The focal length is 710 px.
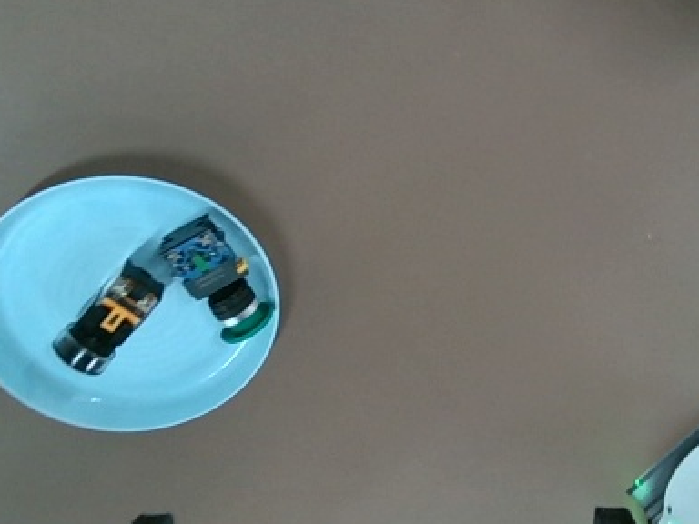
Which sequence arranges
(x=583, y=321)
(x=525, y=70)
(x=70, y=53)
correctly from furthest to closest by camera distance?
(x=583, y=321) > (x=525, y=70) > (x=70, y=53)

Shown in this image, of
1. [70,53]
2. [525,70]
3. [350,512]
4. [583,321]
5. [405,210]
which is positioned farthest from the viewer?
[350,512]

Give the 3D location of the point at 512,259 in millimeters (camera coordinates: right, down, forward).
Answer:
(121, -2, 511)

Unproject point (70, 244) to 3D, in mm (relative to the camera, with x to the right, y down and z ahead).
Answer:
(-170, -11, 455)

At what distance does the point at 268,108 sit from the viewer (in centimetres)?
43.7

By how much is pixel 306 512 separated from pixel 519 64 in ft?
1.274

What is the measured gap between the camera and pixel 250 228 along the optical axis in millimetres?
471

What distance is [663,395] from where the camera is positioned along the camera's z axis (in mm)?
598

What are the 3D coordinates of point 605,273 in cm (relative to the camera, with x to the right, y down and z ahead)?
(19.9, 0.9, 53.0)

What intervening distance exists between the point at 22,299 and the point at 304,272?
0.176 metres

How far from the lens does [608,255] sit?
1.718 feet

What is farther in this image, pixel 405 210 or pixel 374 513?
pixel 374 513

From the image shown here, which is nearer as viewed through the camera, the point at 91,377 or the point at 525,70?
the point at 525,70

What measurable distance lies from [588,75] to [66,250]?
1.159 ft

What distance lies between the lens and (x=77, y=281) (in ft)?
1.530

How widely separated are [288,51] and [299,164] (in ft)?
0.231

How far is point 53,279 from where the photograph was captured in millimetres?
463

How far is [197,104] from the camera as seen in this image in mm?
431

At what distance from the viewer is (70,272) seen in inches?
18.24

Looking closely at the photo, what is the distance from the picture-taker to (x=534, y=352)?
0.552 metres

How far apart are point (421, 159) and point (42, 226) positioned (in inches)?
9.31

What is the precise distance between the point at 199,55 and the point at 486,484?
42.1 cm

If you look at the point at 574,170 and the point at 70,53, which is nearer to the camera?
the point at 70,53
